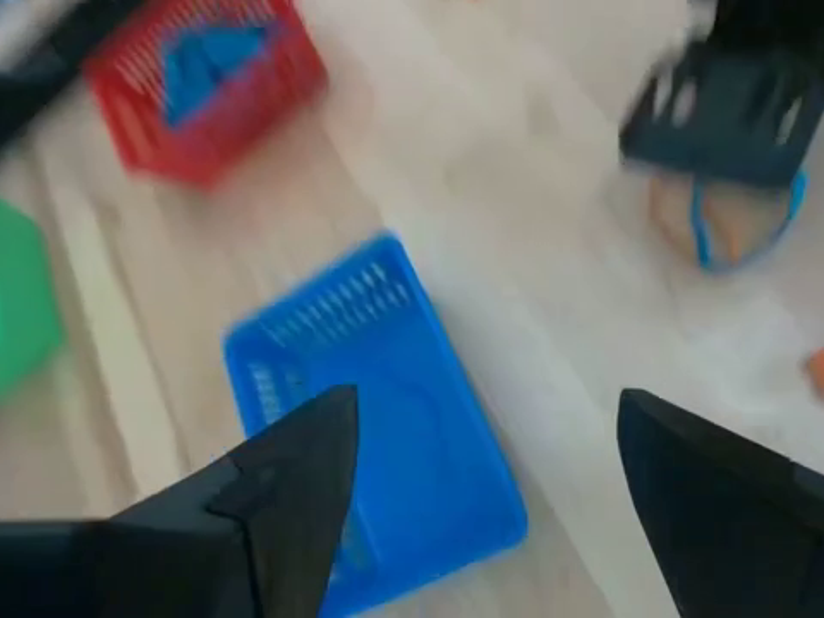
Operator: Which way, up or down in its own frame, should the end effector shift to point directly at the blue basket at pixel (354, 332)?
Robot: down
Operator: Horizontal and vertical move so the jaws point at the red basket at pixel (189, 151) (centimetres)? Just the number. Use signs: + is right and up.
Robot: -17.6, +2.7
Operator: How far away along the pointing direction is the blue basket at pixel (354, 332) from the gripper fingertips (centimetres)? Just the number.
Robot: 20.7
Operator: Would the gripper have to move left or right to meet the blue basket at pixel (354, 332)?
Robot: left
